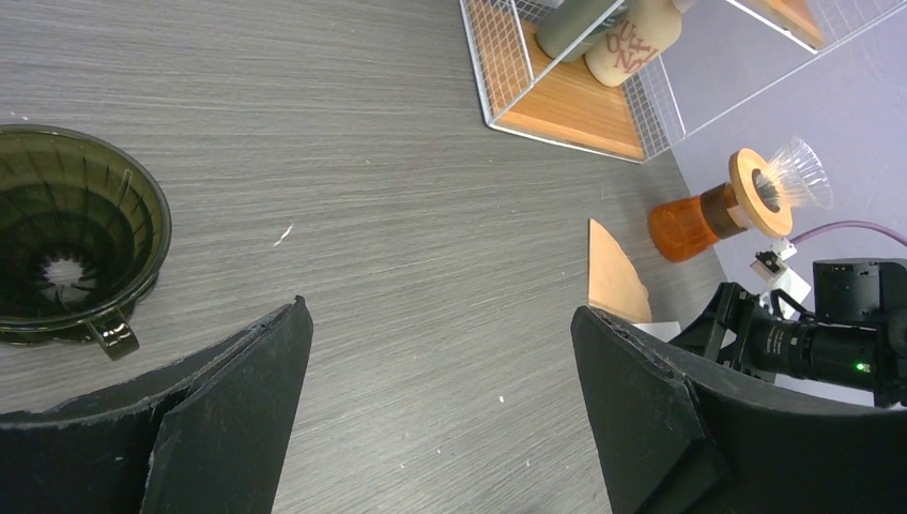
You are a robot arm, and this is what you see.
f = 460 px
The filter @ column 83, row 203, left or right of the fingertips, and how much? -> 21.0 centimetres left
Need depth of the filter @ column 83, row 203 from the camera. -> 26.5 centimetres
